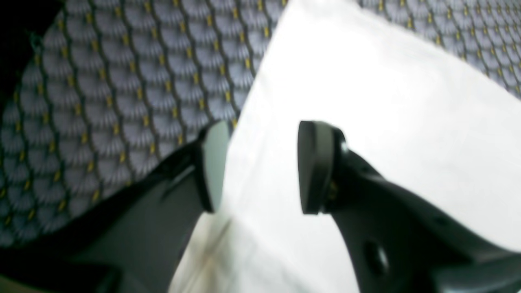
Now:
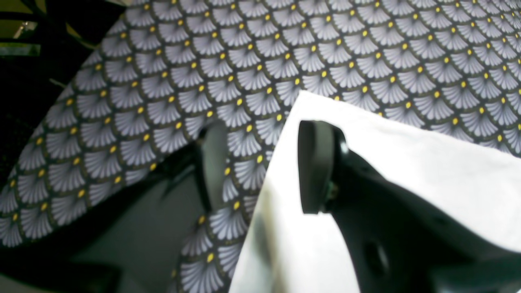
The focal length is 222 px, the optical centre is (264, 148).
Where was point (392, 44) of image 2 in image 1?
out of view
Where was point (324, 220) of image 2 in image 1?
[310, 80]
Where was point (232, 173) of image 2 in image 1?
[247, 40]
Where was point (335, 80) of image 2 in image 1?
out of view
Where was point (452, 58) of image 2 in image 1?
out of view
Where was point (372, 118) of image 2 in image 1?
[357, 15]
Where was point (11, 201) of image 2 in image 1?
[62, 39]
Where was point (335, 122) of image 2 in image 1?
[329, 13]
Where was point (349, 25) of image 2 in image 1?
out of view
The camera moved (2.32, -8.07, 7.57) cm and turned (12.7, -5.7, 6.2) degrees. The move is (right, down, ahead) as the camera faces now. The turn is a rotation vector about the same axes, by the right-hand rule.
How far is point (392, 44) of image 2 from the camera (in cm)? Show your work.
Same point in image 1: out of view, so can't triangulate
Depth by eye: about 21.8 cm
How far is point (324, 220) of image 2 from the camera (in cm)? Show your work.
Same point in image 1: (310, 80)
Lens distortion: small
Corrected for the turn = (310, 80) rotated by (-12.7, 5.7, -6.2) degrees = (326, 125)
Parallax in y = 125 - 220 = -95 px
Pixels from centre = 125 - 148 = -23 px
Depth = (focal length * move down - pixels from centre * move ahead) / parallax = (222 * (-8.07) - (-23) * 7.57) / (-95) = (-1791.54 - (-174.11)) / (-95) = -1617.43 / (-95) = 17.0 cm
